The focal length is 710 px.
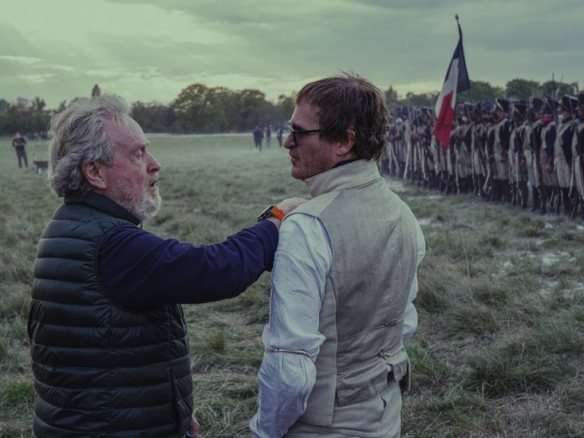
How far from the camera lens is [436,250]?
886 centimetres

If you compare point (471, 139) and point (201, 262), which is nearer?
point (201, 262)

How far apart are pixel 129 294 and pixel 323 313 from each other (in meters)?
0.53

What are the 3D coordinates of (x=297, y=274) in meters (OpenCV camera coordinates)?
(0.01, 0.14, 1.80)

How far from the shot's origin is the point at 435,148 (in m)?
18.6

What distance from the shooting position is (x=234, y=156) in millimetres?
39633

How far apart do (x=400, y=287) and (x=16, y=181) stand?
22245 mm

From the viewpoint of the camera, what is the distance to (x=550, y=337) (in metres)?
5.11

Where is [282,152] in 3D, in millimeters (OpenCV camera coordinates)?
(-575, -4127, 44372)

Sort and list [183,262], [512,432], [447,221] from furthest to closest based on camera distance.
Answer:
[447,221] > [512,432] > [183,262]

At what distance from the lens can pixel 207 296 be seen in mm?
1940

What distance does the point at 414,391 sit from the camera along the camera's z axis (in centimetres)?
455

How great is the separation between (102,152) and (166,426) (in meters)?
0.83

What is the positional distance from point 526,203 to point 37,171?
20.0 meters

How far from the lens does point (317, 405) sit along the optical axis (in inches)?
74.5

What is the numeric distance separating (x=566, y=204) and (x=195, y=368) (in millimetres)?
9223

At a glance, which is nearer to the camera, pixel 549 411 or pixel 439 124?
pixel 549 411

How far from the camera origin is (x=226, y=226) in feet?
37.9

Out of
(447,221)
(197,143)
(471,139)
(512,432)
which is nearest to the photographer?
(512,432)

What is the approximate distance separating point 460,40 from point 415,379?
9.45 metres

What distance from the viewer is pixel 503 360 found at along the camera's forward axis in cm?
471

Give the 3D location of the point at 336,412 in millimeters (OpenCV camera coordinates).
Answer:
(119, 519, 1918)

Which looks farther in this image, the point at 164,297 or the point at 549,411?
the point at 549,411
